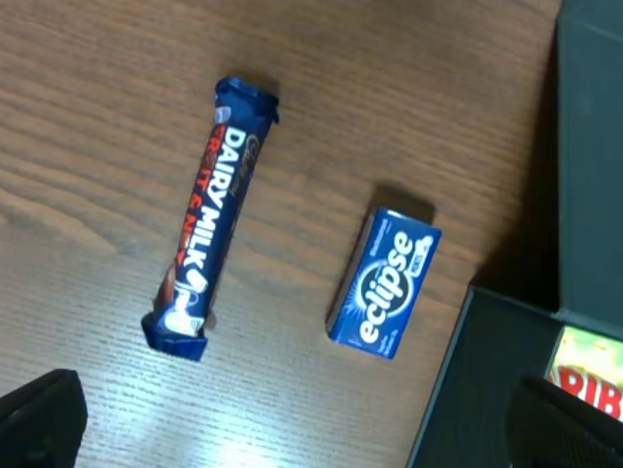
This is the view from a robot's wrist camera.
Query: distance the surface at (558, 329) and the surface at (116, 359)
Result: 226mm
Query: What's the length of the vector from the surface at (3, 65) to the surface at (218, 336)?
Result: 187mm
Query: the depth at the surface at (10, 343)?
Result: 247mm
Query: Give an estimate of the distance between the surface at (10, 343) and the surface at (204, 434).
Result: 121mm
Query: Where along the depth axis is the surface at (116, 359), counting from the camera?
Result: 256mm
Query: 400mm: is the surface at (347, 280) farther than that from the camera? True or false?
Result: False
